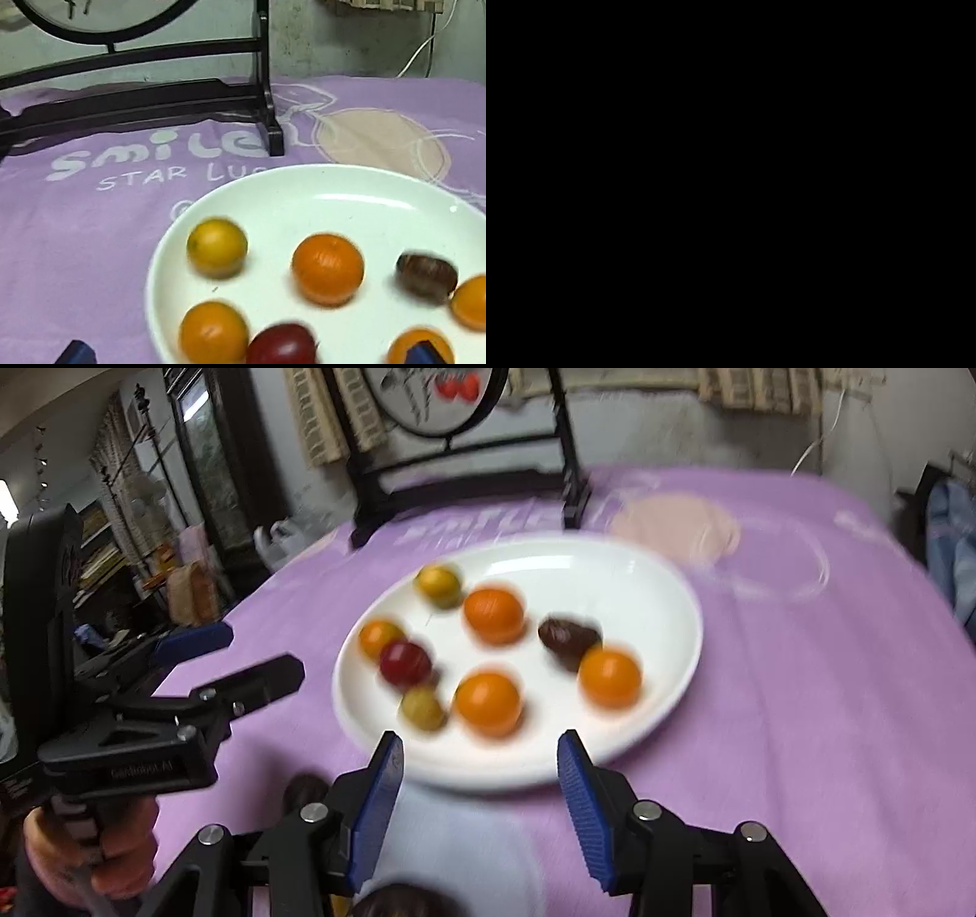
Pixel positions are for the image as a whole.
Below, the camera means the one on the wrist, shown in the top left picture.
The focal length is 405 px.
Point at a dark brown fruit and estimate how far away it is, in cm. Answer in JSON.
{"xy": [426, 275], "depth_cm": 23.0}
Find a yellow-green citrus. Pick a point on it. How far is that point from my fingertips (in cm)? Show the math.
Where the fingertips would meet: at (247, 335), depth ~ 13.1 cm
Yellow-green citrus: at (217, 246), depth ~ 24.9 cm
Forward = object depth - fingertip depth = 24.9 - 13.1 = 11.8 cm
Right of the fingertips ~ -1.9 cm
Down from the fingertips ~ -2.5 cm
Straight-line distance = sqrt(forward**2 + right**2 + down**2) = sqrt(11.8**2 + (-1.9)**2 + (-2.5)**2) = 12.2 cm
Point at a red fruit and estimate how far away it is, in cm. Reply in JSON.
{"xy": [284, 361], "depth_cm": 17.9}
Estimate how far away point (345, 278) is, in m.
0.230
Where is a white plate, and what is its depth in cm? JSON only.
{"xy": [347, 189], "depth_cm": 32.7}
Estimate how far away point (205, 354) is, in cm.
19.1
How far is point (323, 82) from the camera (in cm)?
56.1
